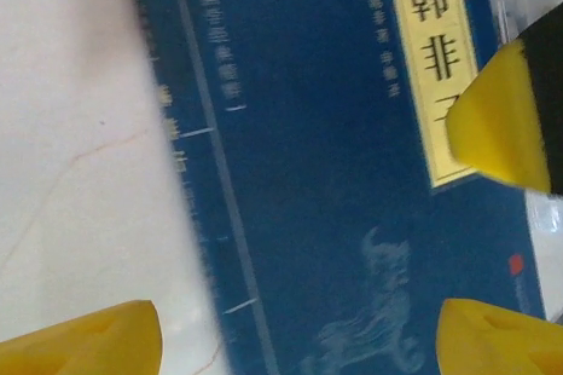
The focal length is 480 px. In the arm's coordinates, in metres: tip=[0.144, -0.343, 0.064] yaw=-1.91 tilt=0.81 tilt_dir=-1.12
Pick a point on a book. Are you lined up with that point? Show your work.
Book: at (314, 185)
Where the gripper would land if lowered straight down: (195, 287)
Error right in the picture ≈ 0.038 m
Error up in the picture ≈ 0.028 m
Picture right, in the arm's axes = (cos(yaw), sin(yaw)) = (cos(-1.91), sin(-1.91)) = (-0.333, -0.943)
Picture up, in the arm's axes = (-sin(yaw), cos(yaw)) = (0.943, -0.333)
Move = error right × picture right + error up × picture up = 0.038 × (-0.333, -0.943) + 0.028 × (0.943, -0.333) = (0.014, -0.045) m
Target = tip + move = (0.144, -0.343) + (0.014, -0.045) = (0.158, -0.388) m
Distance to move = √(0.014² + (-0.045)²) = 0.047 m
Lined up (within 0.02 m)? 0.047 ≥ 0.02, so no
